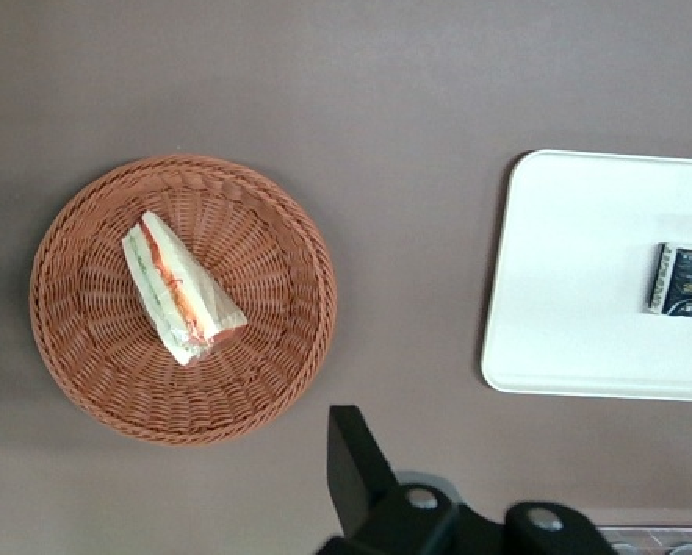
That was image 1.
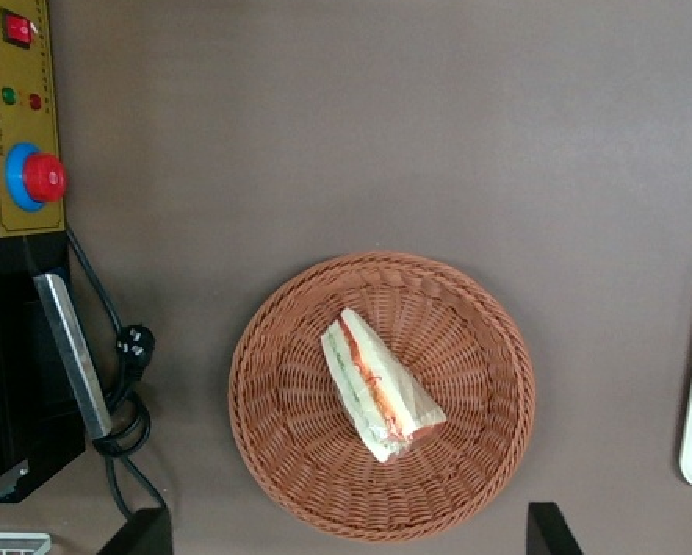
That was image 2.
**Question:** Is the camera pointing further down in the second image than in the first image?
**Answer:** no

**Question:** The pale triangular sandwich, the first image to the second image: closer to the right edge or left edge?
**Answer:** right edge

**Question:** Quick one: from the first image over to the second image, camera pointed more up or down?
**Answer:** up

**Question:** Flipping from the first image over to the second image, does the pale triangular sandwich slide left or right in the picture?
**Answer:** right

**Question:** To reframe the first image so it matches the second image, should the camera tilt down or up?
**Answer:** up

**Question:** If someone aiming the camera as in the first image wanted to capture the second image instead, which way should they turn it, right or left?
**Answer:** left

